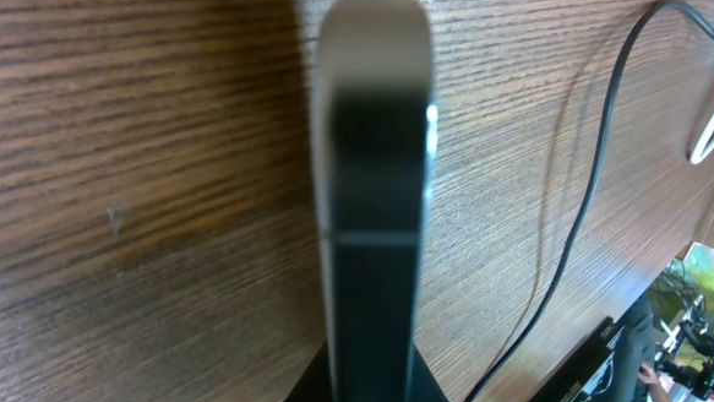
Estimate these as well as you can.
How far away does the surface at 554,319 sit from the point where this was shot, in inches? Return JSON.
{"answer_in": 12.8}
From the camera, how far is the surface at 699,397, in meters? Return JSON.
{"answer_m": 1.431}
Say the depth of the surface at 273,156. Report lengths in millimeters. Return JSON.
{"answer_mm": 96}
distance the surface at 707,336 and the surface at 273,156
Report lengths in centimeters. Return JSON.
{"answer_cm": 228.8}
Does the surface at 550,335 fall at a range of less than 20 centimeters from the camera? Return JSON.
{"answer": false}
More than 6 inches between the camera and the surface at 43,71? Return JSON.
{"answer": false}
